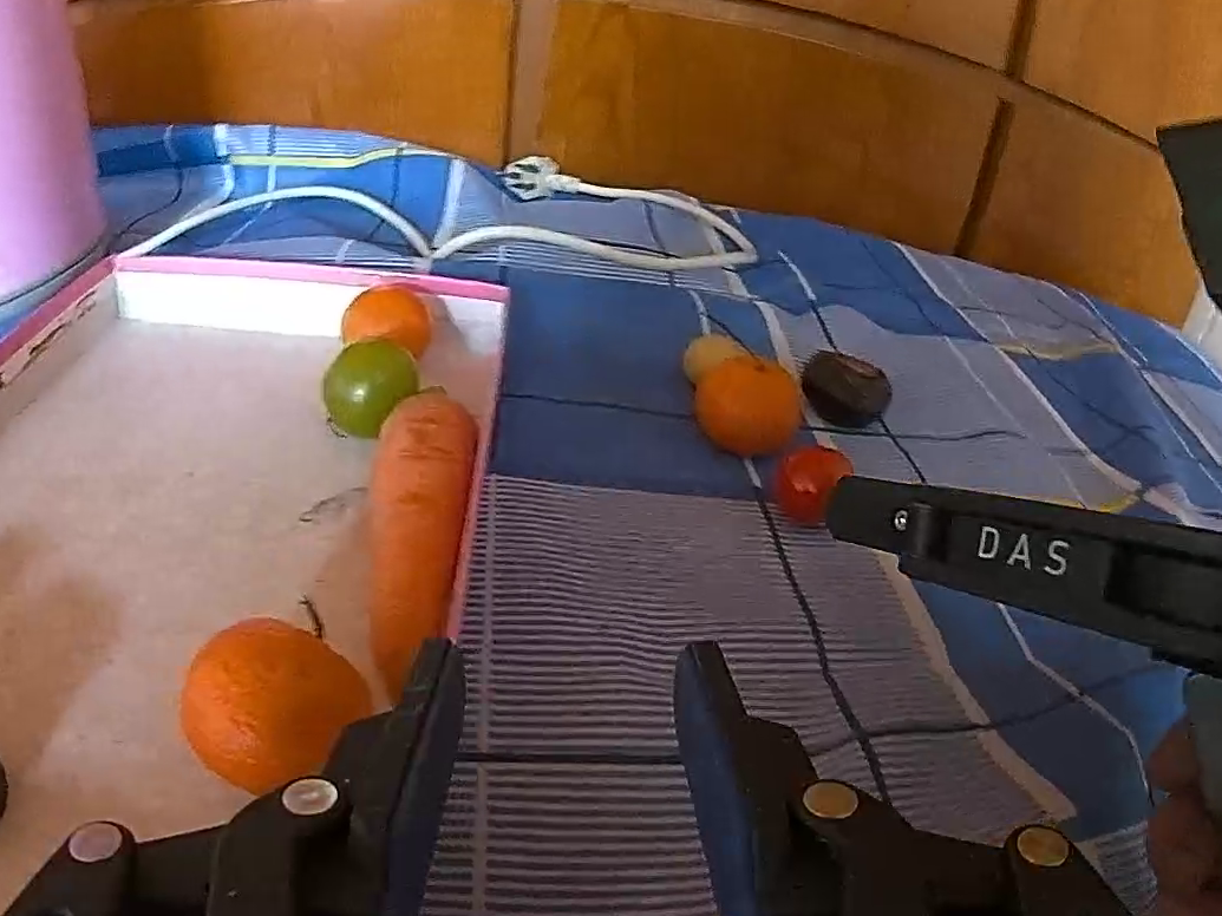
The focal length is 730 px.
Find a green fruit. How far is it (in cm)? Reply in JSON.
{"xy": [371, 373], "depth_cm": 22.4}
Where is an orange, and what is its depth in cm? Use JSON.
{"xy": [266, 704], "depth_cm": 11.8}
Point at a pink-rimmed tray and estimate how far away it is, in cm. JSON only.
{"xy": [135, 479], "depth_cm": 20.5}
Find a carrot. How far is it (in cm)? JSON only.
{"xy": [430, 437], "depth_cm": 19.9}
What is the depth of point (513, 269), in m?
0.33
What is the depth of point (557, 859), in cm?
13.6
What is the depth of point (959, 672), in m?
0.19
